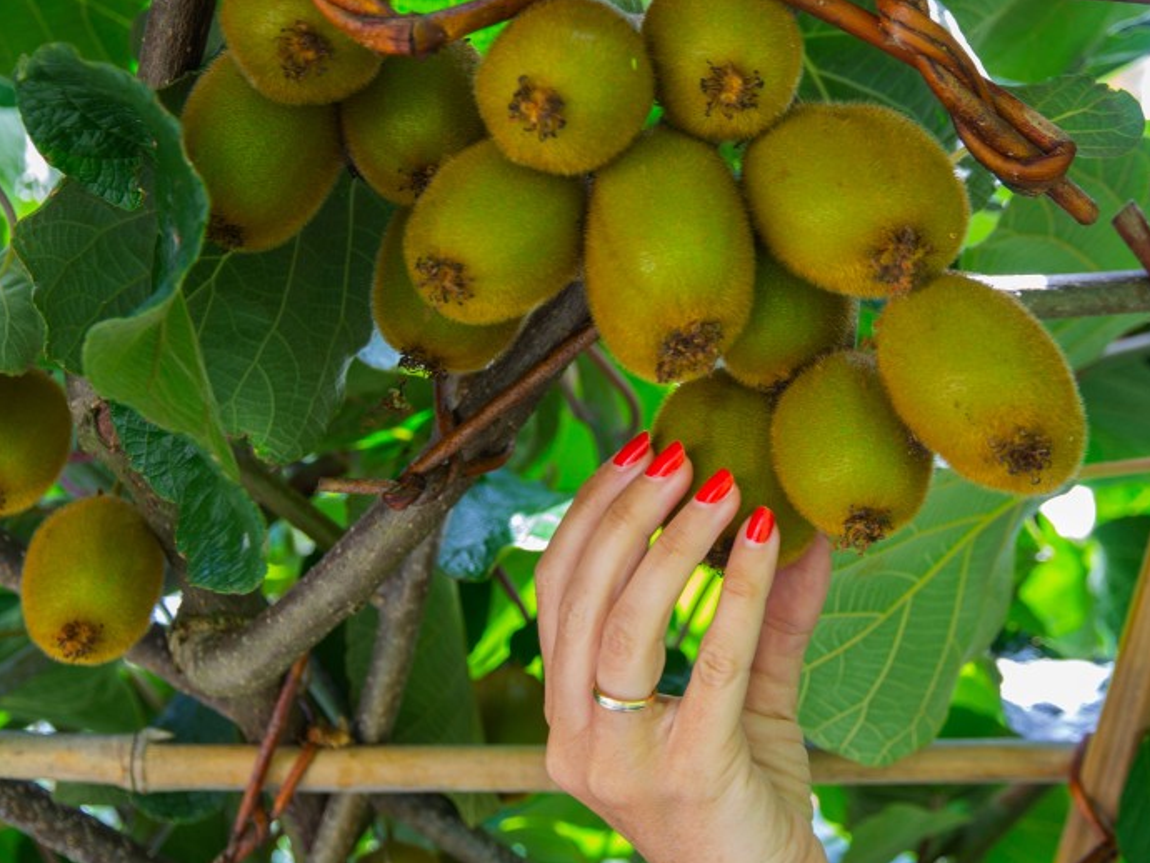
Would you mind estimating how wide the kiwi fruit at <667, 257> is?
4.4 centimetres
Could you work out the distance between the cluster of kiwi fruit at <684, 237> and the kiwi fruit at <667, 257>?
0.7 centimetres
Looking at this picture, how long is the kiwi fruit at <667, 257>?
6.6 centimetres
